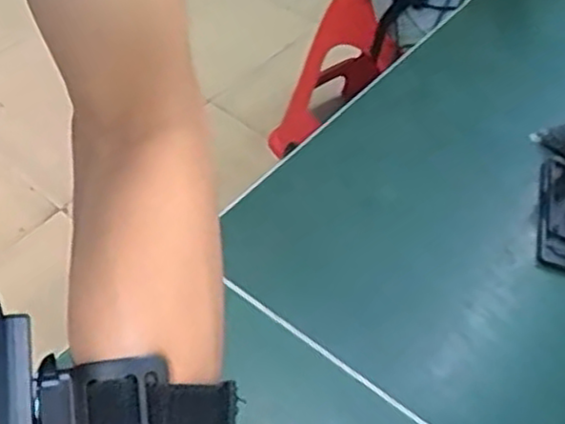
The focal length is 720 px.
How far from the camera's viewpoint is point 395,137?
76.2 cm

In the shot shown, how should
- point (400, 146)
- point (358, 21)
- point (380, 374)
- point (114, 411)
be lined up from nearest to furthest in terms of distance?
point (114, 411)
point (380, 374)
point (400, 146)
point (358, 21)

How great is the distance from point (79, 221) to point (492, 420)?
36.5cm

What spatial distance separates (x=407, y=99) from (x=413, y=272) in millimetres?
219

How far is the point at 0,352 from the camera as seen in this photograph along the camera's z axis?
271 millimetres

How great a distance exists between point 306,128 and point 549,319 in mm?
1183

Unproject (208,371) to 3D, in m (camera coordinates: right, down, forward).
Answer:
(-0.028, 0.059, 0.266)

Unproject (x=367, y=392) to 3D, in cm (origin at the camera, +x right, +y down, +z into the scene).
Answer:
(6.3, 13.5, 54.1)

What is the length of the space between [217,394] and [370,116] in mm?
544

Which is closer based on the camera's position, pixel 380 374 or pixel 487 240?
pixel 380 374

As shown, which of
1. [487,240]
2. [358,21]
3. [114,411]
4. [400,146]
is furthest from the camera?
[358,21]

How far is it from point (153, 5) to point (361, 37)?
1.218 metres

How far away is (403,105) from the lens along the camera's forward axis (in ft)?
2.519

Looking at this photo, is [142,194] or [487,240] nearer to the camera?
[142,194]

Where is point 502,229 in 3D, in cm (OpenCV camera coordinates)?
(20.1, 1.6, 67.1)

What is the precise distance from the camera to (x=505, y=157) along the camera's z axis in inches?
29.62

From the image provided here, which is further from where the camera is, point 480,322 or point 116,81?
point 480,322

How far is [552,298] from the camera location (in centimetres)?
62.6

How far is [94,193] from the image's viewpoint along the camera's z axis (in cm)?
28.0

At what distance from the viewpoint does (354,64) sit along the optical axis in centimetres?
185.9

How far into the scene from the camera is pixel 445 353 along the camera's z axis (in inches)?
22.32

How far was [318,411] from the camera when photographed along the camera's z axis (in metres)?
0.524

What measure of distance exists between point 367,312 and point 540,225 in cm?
19.9
